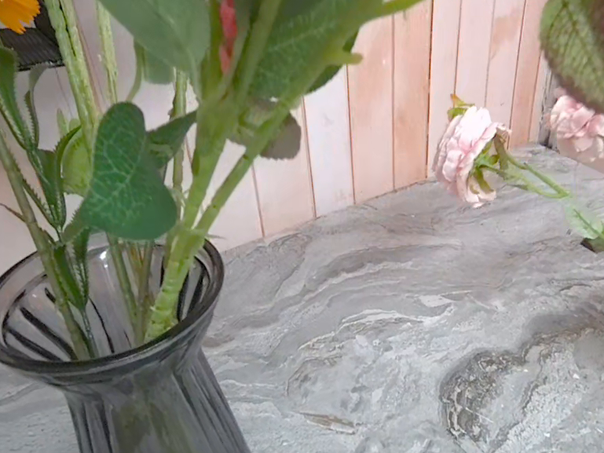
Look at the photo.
<question>Is it the surface at <349, 412> or the surface at <409, 332> that's farther from the camera?</question>
<answer>The surface at <409, 332>.</answer>
<question>What is the distance between the camera and the surface at <159, 203>? No need to be exact.</question>
<answer>6 inches.</answer>
<question>is the surface at <49, 266> behind the surface at <527, 93> depth-wise
Write 1 for yes and 0 for no.</question>
<answer>0</answer>
<question>Let me check the distance from the surface at <565, 278> to the surface at <181, 423>. No need to be exact.</question>
<answer>18 inches.</answer>
